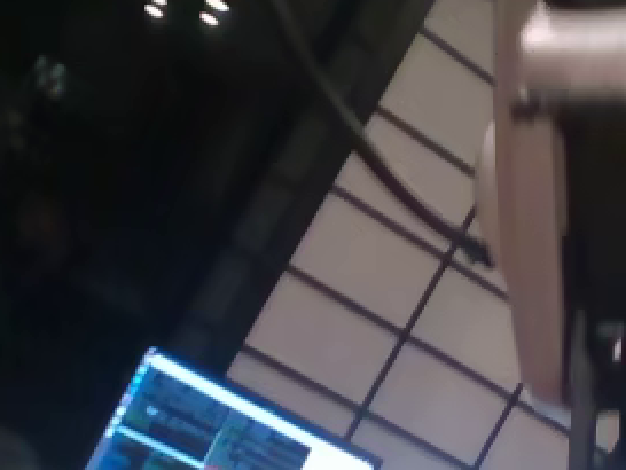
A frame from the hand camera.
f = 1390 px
The spot at x=207, y=223 is at a depth of 3.2 meters.
Along the camera's viewing axis, the spot at x=28, y=90 is 3.1 meters out.
Seen from the camera, the spot at x=53, y=315 lies at a depth of 3.1 meters.
